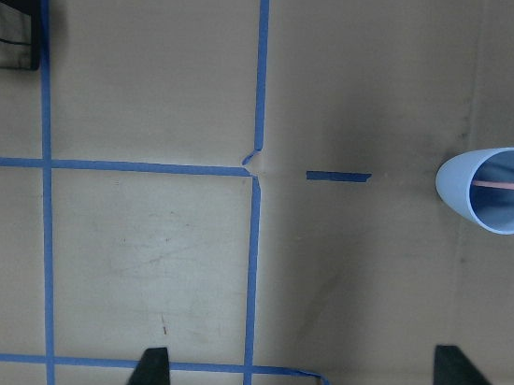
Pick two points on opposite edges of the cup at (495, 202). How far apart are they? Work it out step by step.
Physical size ≈ 7.9 cm
Edges: (490, 148), (499, 234)
Size in the image = √((499 − 490)² + (234 − 148)²) = 86 px
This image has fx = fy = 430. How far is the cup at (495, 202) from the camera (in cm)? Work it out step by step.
Distance from the camera = focal length × physical size / size in the image = 430 × 7.9 / 86 = 39.5 cm
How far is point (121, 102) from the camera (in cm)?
48.3
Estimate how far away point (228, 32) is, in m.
0.473
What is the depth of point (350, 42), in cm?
47.4
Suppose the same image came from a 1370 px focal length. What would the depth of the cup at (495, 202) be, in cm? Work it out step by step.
Distance from the camera = focal length × physical size / size in the image = 1370 × 7.9 / 86 = 125.8 cm
